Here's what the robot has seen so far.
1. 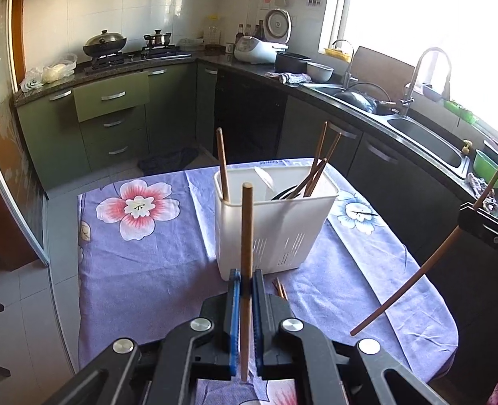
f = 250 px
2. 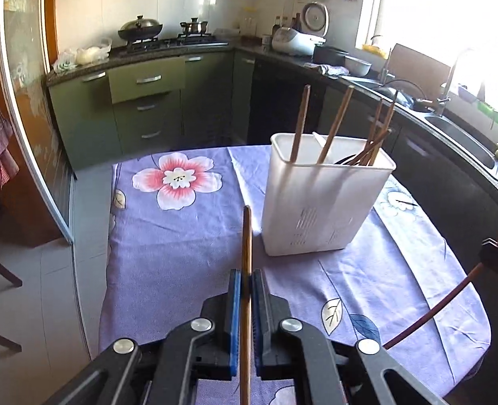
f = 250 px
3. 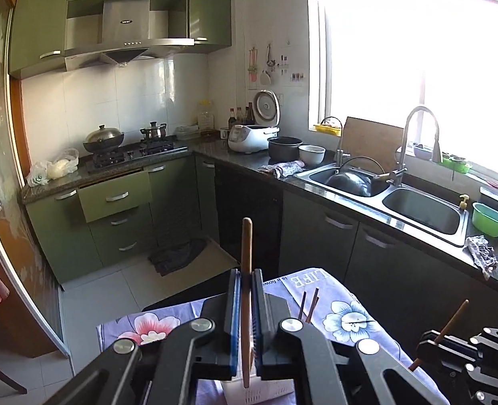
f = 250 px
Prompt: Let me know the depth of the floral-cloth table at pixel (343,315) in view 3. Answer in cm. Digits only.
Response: 51.8

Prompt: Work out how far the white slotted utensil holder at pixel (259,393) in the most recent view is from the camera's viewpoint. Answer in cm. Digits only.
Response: 30.1

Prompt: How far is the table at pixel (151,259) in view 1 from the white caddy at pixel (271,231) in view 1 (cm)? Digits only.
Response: 20.3

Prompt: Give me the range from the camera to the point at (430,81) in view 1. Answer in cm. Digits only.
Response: 94.1

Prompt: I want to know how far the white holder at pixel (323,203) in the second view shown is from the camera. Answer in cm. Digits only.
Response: 27.0

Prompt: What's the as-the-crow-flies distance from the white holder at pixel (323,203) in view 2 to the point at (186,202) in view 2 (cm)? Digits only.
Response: 23.1

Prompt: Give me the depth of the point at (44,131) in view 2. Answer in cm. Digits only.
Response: 97.8

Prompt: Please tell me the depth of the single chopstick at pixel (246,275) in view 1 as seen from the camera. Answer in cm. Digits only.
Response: 11.5

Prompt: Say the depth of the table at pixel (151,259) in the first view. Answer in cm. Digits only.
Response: 36.1

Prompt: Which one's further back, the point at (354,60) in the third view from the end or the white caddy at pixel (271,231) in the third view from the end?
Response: point at (354,60) in the third view from the end

